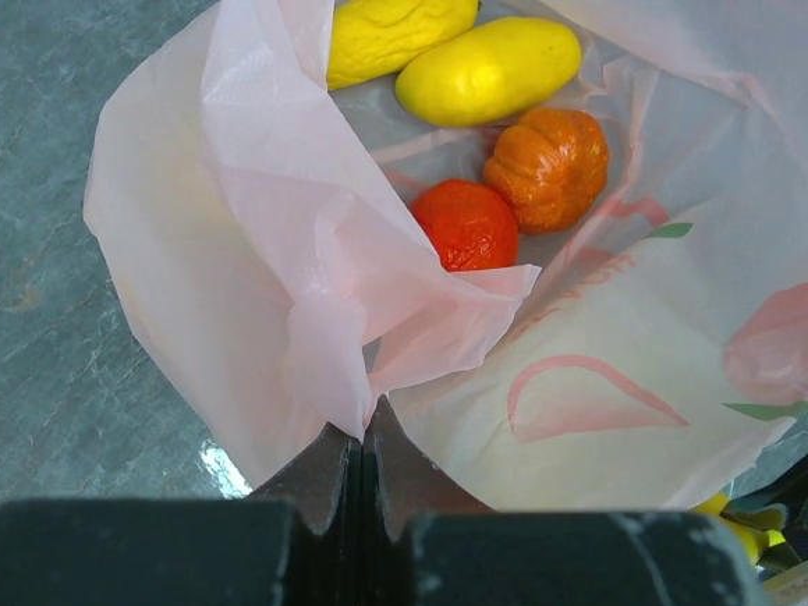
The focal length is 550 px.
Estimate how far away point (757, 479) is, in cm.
40.5
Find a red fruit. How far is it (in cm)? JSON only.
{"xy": [470, 224], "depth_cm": 31.7}
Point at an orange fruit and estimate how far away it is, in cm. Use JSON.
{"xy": [550, 167], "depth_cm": 32.9}
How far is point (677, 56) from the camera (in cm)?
36.6
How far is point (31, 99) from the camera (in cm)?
34.7
